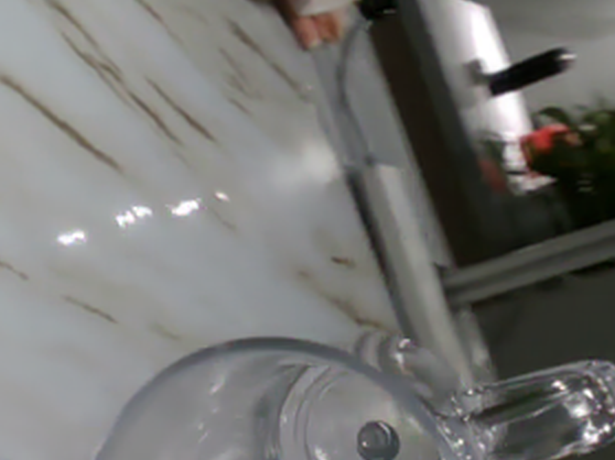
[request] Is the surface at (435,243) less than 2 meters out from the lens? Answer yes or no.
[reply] yes
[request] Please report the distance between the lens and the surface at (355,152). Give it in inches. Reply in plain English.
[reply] The camera sees the surface at (355,152) at a depth of 36.3 inches.
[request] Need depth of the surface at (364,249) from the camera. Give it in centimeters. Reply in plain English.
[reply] Relative to the camera, the surface at (364,249) sits at a depth of 84.7 centimeters.
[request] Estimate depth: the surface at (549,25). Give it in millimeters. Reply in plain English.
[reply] In this image, the depth of the surface at (549,25) is roughly 3584 millimeters.
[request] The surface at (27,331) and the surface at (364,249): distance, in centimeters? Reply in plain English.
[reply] The actual distance between the surface at (27,331) and the surface at (364,249) is close to 45.3 centimeters.
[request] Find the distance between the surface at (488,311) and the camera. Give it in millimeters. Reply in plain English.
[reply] The range from the camera to the surface at (488,311) is 2120 millimeters.
